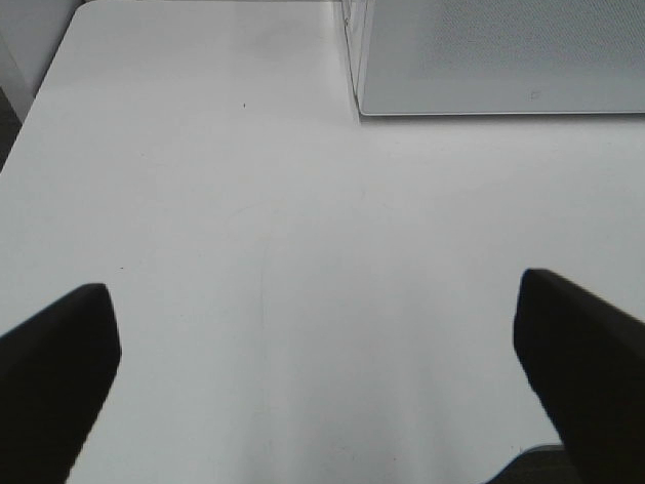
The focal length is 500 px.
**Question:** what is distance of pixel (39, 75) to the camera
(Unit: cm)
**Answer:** 56.6

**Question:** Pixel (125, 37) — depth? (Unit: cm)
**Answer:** 61.9

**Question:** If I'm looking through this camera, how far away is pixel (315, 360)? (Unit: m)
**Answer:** 0.375

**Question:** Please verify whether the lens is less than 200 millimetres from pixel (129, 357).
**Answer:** No

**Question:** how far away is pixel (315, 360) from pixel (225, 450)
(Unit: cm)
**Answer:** 8.5

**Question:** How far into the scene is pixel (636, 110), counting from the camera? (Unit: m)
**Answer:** 0.538

